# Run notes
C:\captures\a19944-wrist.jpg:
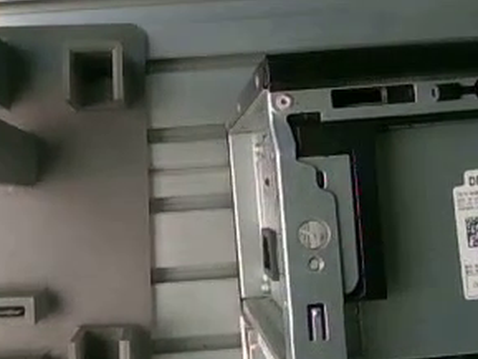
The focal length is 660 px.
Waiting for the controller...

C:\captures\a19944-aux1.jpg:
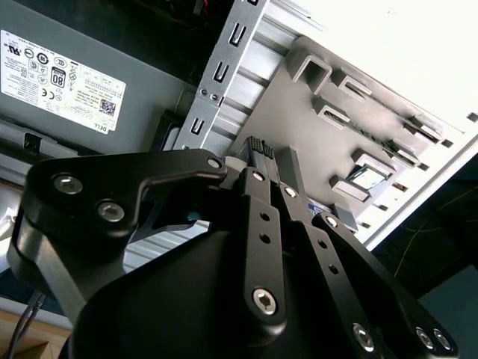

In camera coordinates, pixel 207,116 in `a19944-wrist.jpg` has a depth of 37.6 centimetres.
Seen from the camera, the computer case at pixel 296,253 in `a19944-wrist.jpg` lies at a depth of 20.3 centimetres.
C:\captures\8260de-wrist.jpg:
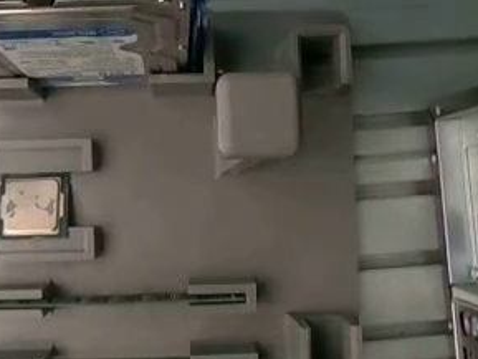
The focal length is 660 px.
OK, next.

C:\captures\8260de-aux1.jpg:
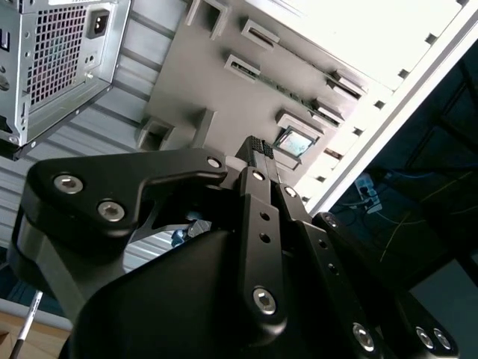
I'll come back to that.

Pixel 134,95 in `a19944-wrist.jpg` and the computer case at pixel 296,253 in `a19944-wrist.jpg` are 19.4 centimetres apart.
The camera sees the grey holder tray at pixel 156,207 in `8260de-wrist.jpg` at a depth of 36.1 centimetres.
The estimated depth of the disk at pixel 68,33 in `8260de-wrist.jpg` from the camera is 24.6 centimetres.
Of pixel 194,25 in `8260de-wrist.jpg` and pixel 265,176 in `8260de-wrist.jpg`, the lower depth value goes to pixel 194,25 in `8260de-wrist.jpg`.
